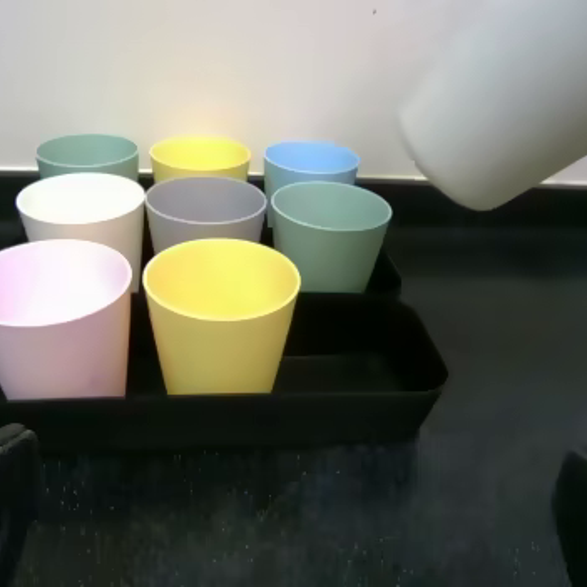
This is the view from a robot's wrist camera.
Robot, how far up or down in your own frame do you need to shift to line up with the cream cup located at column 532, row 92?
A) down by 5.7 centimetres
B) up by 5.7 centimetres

B

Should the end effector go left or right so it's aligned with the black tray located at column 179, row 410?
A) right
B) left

B

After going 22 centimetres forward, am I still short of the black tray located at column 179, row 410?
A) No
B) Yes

A

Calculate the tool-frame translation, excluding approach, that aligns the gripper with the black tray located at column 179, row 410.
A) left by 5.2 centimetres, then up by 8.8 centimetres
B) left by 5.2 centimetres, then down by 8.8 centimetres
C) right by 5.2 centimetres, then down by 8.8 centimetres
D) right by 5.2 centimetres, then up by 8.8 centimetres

B

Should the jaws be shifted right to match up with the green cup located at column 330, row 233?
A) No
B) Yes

B

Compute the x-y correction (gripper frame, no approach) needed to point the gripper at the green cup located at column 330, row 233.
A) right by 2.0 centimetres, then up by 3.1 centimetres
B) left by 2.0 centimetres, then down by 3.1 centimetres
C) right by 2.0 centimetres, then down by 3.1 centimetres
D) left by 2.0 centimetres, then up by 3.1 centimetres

C

